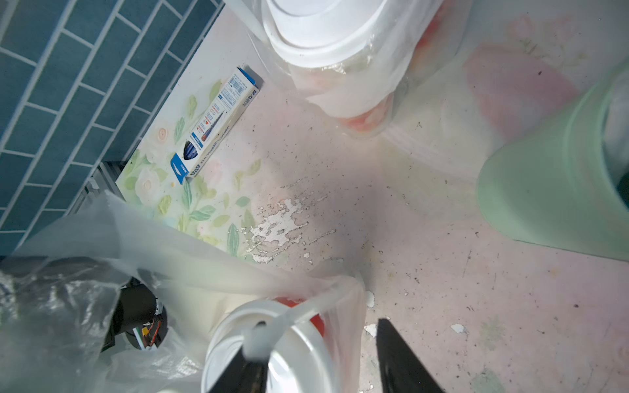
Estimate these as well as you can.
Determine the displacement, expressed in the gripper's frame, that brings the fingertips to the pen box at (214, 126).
17.2 centimetres left, 3.2 centimetres up, 31.0 centimetres forward

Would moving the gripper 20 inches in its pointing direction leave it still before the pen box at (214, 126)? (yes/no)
no

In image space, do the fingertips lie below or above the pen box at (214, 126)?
below

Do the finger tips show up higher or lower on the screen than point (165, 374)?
higher

